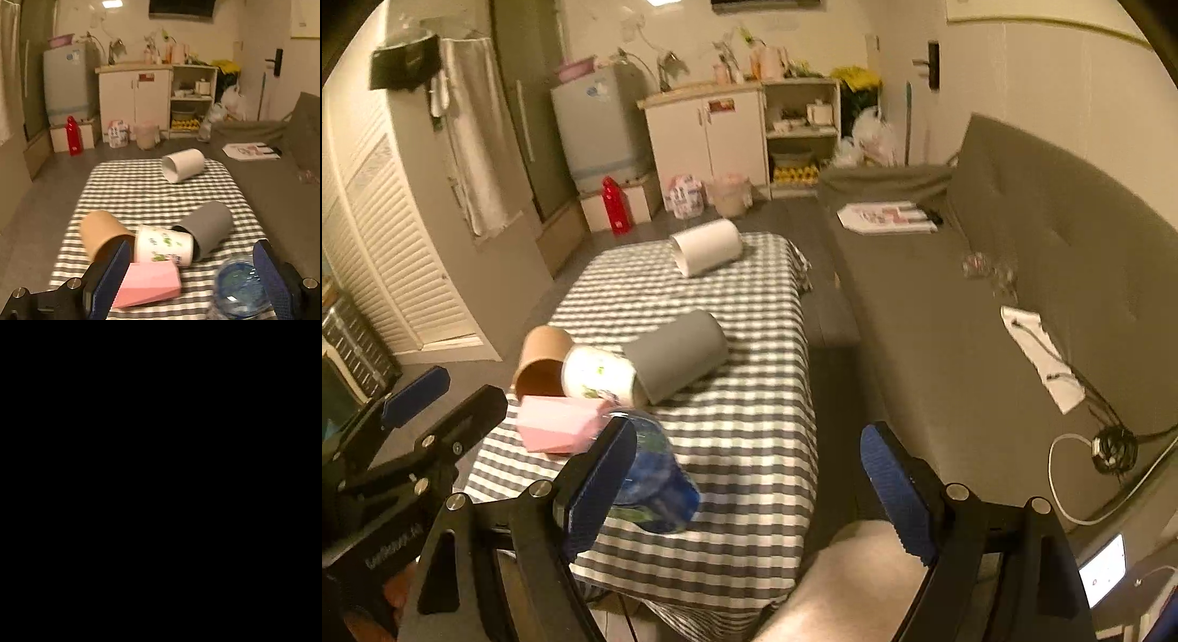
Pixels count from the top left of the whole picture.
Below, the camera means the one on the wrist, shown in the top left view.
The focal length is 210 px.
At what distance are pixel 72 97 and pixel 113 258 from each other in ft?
6.757

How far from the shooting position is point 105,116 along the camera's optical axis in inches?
81.55

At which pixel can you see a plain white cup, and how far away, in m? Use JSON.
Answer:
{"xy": [183, 165], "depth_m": 0.513}

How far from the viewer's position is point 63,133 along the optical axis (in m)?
1.957

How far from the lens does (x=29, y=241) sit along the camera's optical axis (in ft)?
3.121

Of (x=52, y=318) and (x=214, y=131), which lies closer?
(x=52, y=318)

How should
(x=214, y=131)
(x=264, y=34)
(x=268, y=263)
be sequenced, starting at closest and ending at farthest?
(x=268, y=263) < (x=214, y=131) < (x=264, y=34)

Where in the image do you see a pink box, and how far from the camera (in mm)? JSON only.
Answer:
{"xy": [150, 282], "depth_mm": 228}

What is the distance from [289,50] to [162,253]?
67.27 inches

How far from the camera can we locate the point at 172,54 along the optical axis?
6.602ft

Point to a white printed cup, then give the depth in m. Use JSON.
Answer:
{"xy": [165, 249], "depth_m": 0.276}

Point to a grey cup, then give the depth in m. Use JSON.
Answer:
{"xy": [207, 227], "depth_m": 0.301}

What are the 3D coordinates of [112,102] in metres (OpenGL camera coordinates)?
(-0.486, 0.590, -2.015)

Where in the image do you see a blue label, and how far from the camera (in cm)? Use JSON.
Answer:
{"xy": [239, 298], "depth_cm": 15.5}

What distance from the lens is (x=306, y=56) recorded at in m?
1.061

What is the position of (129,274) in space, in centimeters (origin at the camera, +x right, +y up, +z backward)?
(-4.3, -14.3, -23.3)

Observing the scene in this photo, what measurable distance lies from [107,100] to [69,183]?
939mm

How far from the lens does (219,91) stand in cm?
216.7

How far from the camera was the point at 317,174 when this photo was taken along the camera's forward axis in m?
0.886

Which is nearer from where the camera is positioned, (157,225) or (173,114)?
(157,225)

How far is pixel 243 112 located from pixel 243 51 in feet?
2.531

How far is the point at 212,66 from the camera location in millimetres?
2016

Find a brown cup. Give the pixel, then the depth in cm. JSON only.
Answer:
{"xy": [103, 232], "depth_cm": 26.9}
